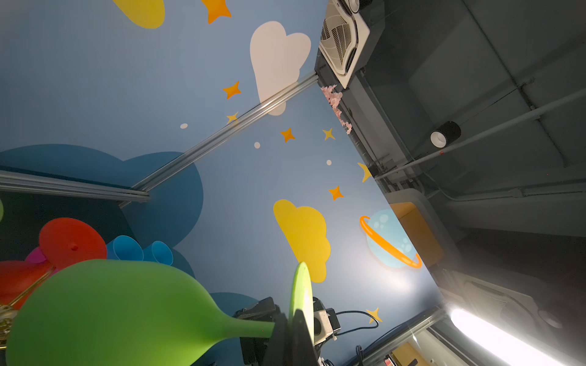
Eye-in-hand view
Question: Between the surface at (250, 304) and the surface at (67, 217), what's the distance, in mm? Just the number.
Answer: 641

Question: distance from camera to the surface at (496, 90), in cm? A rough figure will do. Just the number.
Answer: 202

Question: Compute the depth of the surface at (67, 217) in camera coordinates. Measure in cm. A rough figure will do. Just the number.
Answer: 59

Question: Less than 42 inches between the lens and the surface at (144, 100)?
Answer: yes

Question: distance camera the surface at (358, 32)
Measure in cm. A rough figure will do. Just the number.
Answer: 205

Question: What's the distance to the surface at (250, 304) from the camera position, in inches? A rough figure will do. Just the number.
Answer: 33

